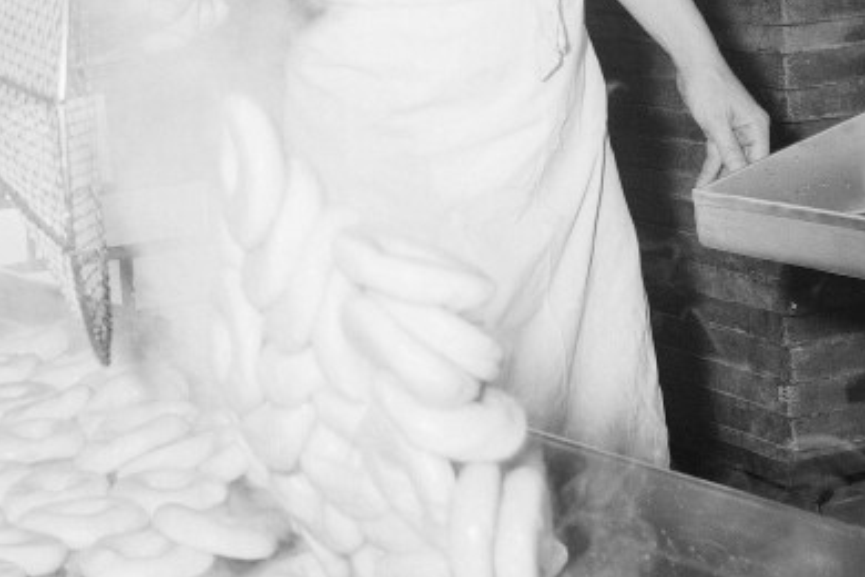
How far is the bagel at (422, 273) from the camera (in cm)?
129.8
